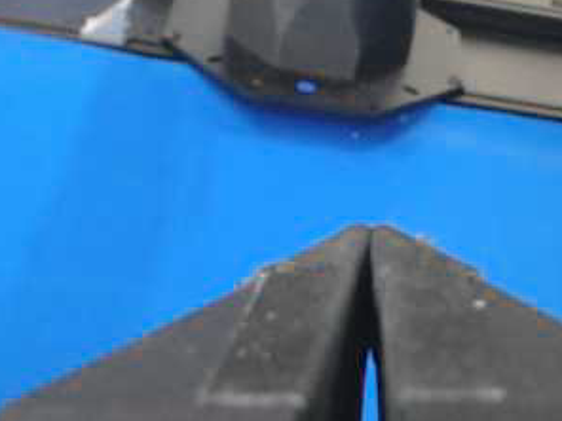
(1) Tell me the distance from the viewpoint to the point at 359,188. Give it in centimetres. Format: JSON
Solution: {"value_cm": 70.7}
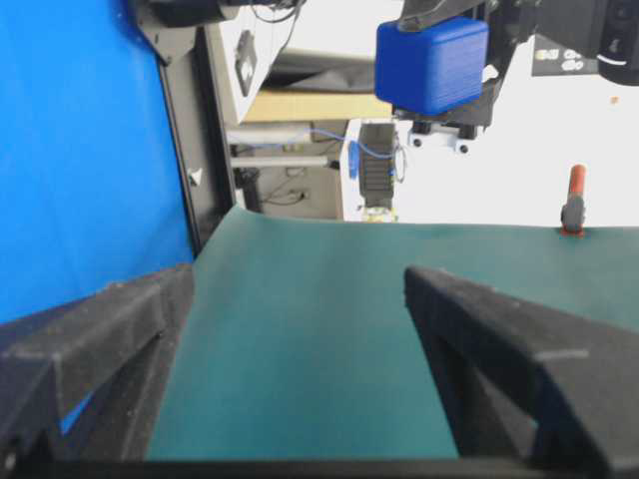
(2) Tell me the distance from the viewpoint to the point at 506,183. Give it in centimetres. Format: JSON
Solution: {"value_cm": 273.9}
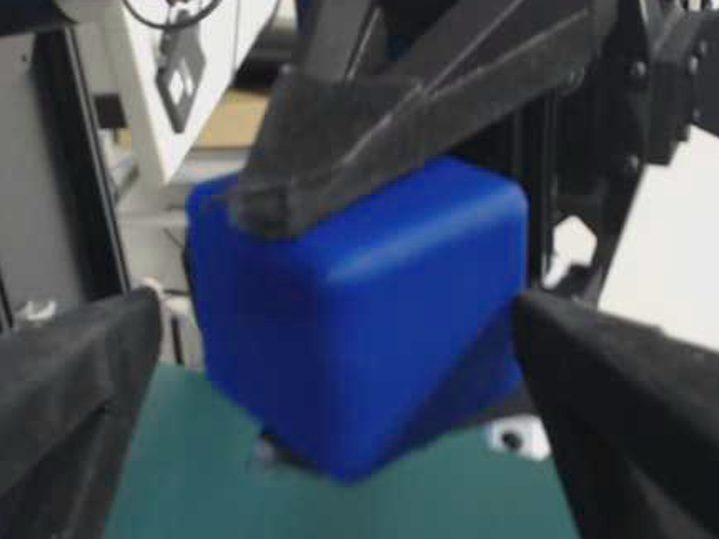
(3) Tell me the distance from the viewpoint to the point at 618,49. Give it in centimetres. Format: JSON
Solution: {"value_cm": 23.8}
